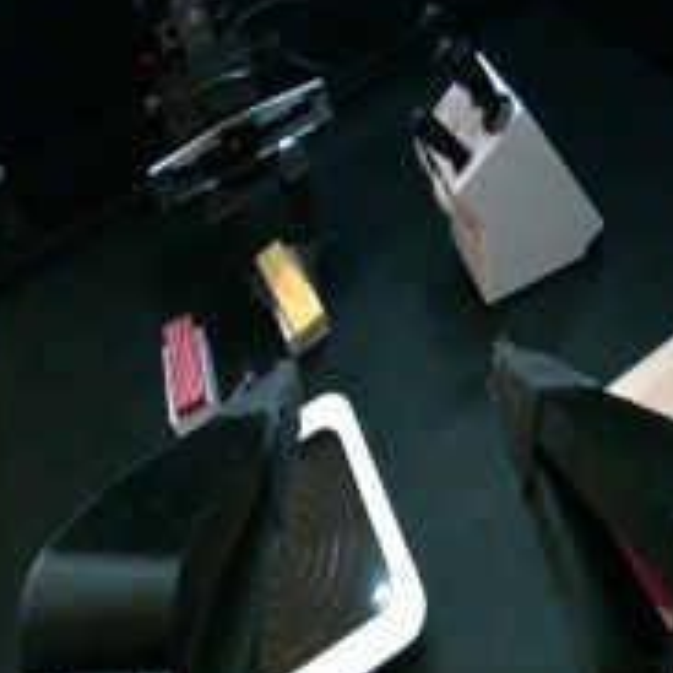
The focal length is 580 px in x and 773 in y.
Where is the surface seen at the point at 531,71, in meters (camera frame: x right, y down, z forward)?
(0.221, -0.225, 0.634)

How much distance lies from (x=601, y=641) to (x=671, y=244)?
0.420 meters

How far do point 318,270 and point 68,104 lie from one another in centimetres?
52.1

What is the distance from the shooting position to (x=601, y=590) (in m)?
0.107

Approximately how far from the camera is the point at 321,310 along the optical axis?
486 mm

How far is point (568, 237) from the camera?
1.472 ft

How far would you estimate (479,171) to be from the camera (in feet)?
1.339

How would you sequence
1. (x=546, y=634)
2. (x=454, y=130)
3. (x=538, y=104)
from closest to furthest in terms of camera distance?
(x=546, y=634) < (x=454, y=130) < (x=538, y=104)

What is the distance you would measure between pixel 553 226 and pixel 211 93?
0.909ft

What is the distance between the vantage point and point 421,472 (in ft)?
1.332

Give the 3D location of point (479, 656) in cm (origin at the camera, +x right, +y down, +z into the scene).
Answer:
(8.3, 13.9, 33.3)

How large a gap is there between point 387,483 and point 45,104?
2.326ft

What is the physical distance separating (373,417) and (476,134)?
0.176 metres

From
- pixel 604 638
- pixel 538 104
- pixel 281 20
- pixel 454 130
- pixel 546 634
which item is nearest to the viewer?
pixel 604 638

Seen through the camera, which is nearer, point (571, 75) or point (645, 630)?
point (645, 630)

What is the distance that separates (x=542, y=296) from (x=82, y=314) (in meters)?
0.463

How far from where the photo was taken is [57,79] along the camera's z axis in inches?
32.69

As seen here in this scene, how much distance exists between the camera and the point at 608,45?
62.0 cm

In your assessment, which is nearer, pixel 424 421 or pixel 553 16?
pixel 424 421

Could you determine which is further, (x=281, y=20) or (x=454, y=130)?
(x=281, y=20)

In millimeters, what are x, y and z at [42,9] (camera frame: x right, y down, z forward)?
(-398, -333, 789)

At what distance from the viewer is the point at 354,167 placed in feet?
2.040

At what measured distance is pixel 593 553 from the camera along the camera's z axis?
111 mm
